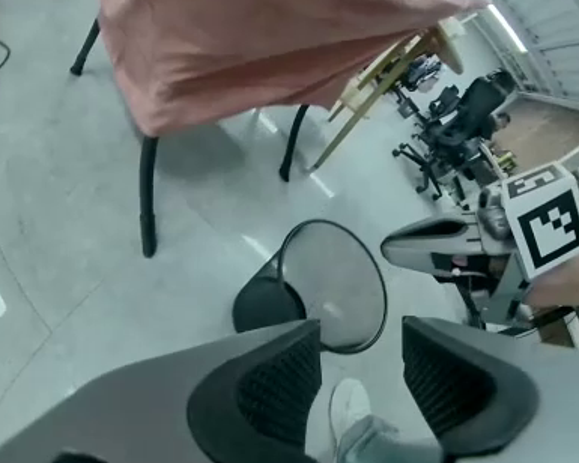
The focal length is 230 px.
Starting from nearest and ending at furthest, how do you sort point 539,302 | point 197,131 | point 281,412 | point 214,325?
point 281,412, point 539,302, point 214,325, point 197,131

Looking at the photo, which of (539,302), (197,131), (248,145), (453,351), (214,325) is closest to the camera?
(453,351)

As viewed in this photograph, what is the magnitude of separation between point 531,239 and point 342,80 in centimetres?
52.8

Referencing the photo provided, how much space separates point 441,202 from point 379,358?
198.6cm

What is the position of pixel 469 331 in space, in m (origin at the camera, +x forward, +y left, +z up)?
(0.070, -0.071, -0.044)

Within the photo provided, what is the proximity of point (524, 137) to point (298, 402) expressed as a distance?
4.615 metres

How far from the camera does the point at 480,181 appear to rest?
2587 millimetres

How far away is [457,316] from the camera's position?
3.250 ft

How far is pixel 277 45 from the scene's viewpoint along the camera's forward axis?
27.3 centimetres

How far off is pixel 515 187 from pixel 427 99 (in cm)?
510.4

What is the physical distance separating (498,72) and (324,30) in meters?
1.824

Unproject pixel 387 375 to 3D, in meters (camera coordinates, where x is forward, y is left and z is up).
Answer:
(0.611, -0.279, -0.467)

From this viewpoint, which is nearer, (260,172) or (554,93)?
(260,172)

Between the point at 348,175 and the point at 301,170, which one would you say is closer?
the point at 301,170

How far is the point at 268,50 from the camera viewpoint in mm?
280

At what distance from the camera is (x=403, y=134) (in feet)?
8.147

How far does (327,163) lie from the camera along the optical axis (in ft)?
3.423

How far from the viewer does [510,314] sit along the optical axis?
15.2 cm

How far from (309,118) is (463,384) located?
1291mm

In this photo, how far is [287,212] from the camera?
759 mm

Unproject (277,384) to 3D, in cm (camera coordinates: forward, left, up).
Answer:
(8.8, 0.8, -6.3)

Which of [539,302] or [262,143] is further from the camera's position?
[262,143]

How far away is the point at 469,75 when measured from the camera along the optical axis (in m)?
3.039
